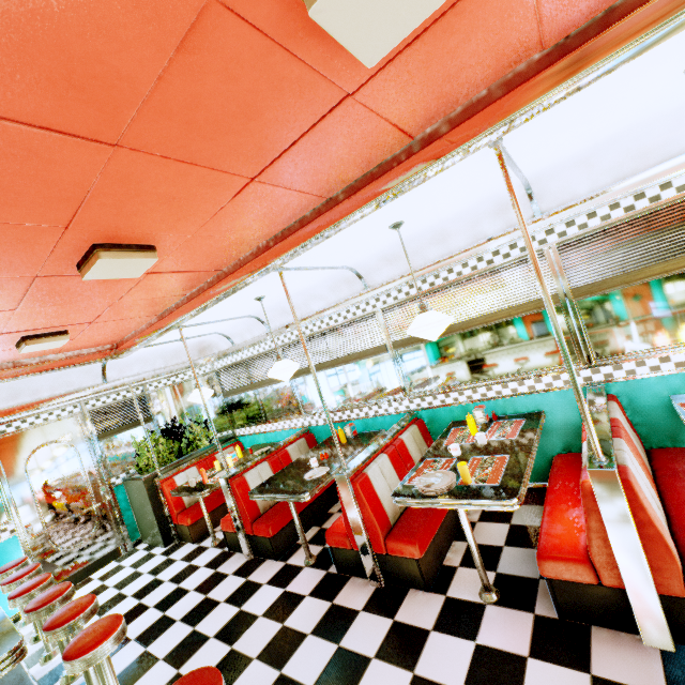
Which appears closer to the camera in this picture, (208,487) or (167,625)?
(167,625)

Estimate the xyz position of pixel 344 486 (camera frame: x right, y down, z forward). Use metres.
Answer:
(0.01, 1.33, 3.17)

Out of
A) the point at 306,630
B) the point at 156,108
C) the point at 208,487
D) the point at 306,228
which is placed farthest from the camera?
the point at 208,487

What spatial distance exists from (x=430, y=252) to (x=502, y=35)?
2.50m

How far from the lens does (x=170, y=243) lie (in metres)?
2.24

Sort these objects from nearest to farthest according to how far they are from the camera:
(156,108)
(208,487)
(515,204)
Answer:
(156,108) < (515,204) < (208,487)

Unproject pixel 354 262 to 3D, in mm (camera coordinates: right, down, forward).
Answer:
(147, -953, 4094)

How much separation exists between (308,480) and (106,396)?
4.58 meters

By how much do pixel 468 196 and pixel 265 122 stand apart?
211 cm

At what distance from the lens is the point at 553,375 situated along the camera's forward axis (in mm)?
3473

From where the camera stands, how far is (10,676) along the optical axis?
338 centimetres

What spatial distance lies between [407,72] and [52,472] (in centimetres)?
701

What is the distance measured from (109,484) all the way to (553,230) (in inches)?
291

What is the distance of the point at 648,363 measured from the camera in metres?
3.05

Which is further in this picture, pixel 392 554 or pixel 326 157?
pixel 392 554

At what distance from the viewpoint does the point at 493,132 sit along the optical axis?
1.72 meters

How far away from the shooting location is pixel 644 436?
316 centimetres

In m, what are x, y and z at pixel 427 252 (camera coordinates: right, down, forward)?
(0.96, -1.02, 3.86)

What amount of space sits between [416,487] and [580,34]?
9.57 ft

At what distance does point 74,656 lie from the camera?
230cm

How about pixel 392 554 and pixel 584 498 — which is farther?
pixel 392 554

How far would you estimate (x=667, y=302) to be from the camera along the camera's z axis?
2930 millimetres

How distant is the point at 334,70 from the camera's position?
1.27 meters
